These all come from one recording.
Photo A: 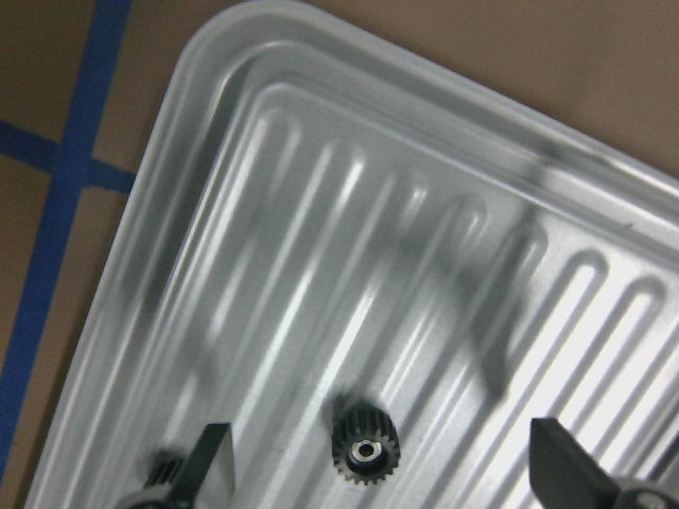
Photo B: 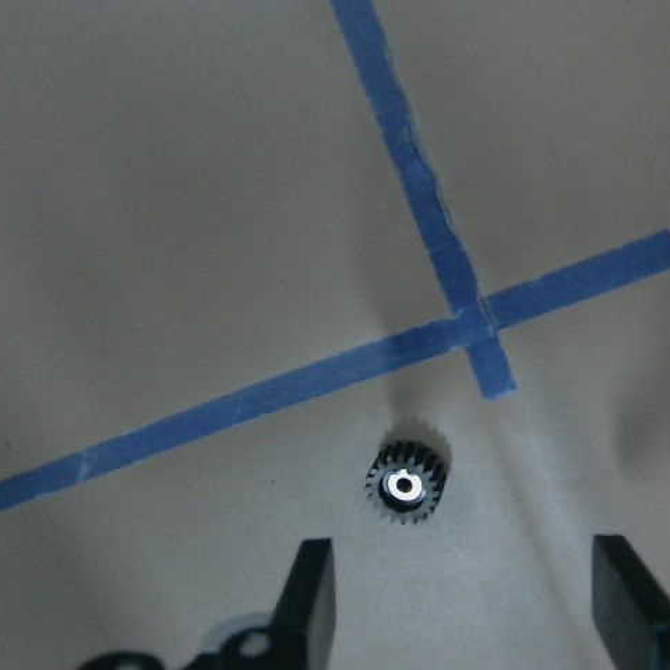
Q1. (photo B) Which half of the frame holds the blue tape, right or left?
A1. right

